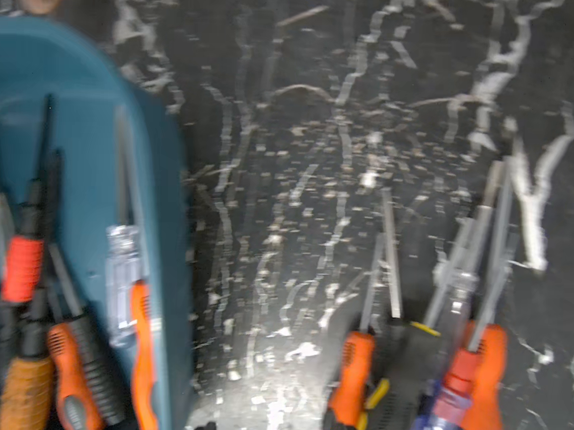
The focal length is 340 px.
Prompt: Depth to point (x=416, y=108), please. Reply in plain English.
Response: The z-distance from the camera to point (x=416, y=108) is 20.3 cm.

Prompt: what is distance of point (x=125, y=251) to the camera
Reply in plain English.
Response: The distance between the camera and point (x=125, y=251) comes out to 20.8 cm.

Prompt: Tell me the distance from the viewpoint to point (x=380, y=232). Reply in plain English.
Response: Along the camera's viewing axis, point (x=380, y=232) is 20.8 cm out.

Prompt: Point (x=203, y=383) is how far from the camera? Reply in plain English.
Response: Seen from the camera, point (x=203, y=383) lies at a depth of 23.6 cm.

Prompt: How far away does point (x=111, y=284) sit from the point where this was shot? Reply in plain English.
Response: The distance between the camera and point (x=111, y=284) comes out to 22.1 cm.

